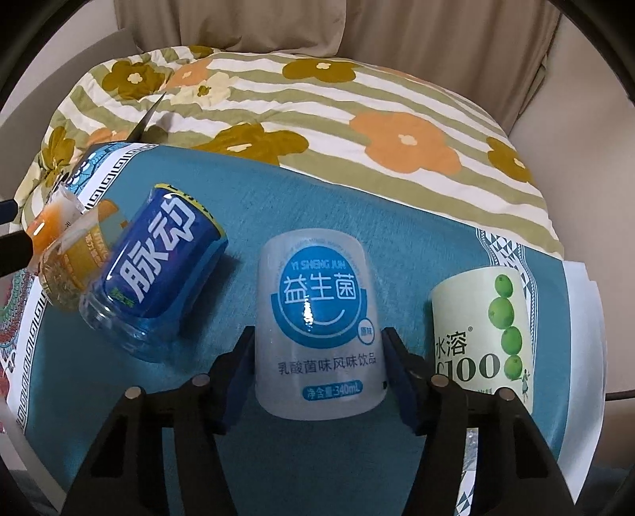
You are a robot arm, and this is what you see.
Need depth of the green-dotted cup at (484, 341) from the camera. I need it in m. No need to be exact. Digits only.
0.09
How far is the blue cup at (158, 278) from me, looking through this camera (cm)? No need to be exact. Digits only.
10
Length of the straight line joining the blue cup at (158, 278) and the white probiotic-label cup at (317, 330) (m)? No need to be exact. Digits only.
0.08
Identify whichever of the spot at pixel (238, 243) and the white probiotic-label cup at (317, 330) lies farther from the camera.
spot at pixel (238, 243)
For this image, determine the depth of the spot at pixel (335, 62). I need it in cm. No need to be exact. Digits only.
67
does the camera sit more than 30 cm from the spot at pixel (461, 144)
Yep
